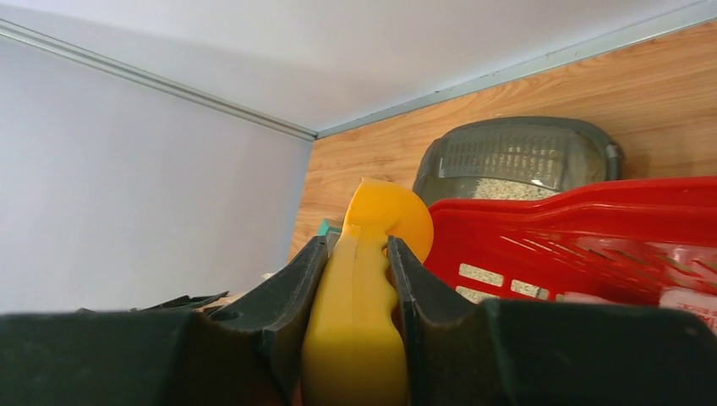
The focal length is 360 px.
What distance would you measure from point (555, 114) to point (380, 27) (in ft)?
0.877

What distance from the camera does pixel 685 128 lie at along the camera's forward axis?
1.062 feet

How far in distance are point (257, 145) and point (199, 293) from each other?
17.89 inches

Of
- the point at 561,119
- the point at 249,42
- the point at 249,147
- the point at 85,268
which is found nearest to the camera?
the point at 561,119

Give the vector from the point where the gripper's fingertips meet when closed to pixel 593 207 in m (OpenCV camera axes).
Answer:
(0.105, -0.015, 0.001)

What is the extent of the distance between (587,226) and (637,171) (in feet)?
0.827

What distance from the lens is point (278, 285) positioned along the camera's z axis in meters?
0.094

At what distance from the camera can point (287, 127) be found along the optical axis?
1.118 metres

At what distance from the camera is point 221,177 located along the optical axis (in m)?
1.043

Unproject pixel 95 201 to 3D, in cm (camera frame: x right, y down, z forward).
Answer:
(-65.1, 0.2, 90.1)

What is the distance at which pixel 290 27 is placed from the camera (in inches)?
22.97

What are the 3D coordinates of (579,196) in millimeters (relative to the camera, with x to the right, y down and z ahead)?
(96, -2, 153)

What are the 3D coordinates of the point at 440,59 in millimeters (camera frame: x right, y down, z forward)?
(136, -223, 571)

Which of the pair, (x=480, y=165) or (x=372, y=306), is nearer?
(x=372, y=306)

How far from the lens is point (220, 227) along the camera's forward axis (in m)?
1.041

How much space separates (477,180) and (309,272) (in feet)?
1.238

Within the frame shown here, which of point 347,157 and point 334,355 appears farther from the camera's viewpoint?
point 347,157

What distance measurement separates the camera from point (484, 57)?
0.535 meters

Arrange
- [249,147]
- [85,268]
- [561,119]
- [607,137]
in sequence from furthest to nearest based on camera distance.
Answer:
[249,147] → [85,268] → [561,119] → [607,137]

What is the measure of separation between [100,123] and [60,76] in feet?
0.431

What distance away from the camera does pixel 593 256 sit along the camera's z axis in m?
0.208

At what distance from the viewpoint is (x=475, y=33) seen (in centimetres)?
48.6

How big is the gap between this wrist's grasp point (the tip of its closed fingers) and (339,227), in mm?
673

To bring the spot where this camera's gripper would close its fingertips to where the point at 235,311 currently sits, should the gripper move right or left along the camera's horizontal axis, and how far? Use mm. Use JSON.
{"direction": "left", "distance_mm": 19}

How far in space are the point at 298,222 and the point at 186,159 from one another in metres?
0.356

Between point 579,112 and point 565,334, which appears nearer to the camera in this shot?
point 565,334

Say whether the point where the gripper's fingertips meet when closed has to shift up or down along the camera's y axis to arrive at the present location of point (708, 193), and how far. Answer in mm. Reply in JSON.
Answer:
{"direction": "up", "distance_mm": 21}
